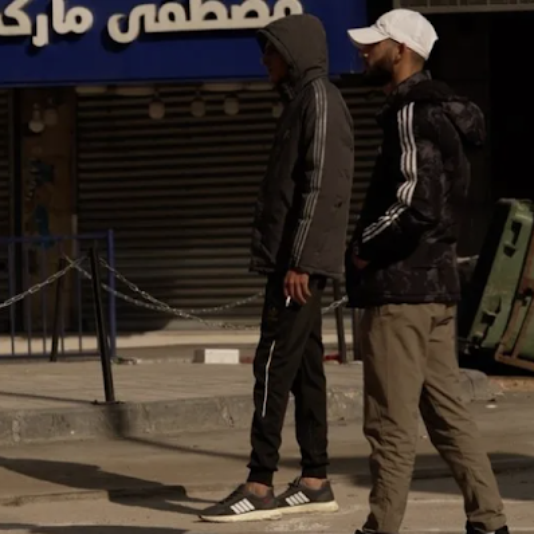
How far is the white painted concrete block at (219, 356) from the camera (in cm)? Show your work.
Endpoints: (193, 356), (239, 356)
Physical span ~ 36.8 cm
Span in the image = 239 - 193 = 46 px
Focal length ~ 1930 px
Depth = focal length * physical span / span in the image = 1930 * 36.8 / 46 = 1544.0 cm
